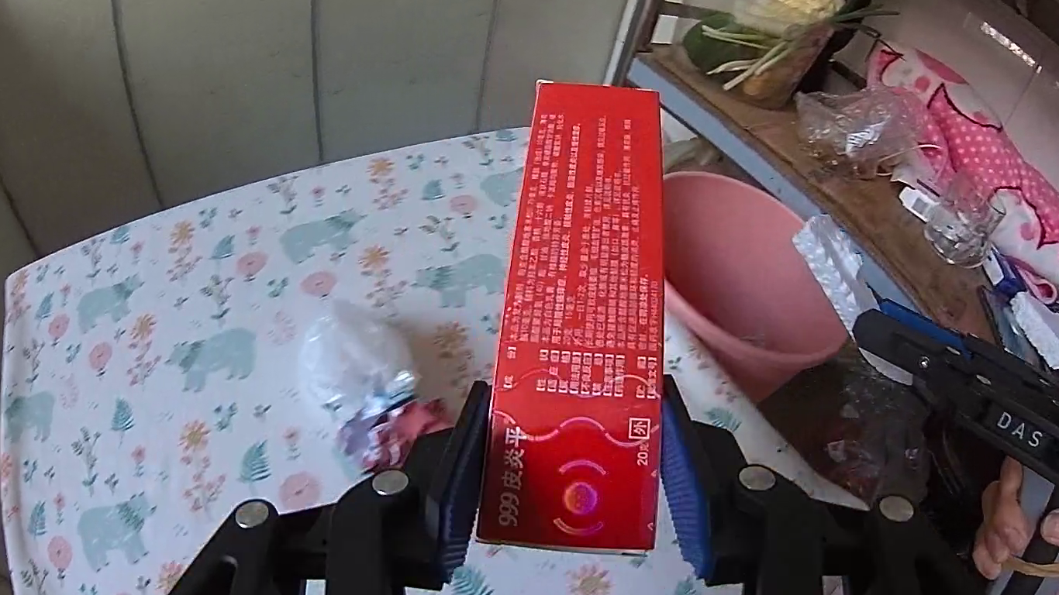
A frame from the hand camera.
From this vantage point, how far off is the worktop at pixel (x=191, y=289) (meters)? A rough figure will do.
0.25 m
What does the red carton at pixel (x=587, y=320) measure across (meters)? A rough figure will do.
0.04 m
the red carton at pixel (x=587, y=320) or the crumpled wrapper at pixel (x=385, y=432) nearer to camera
the red carton
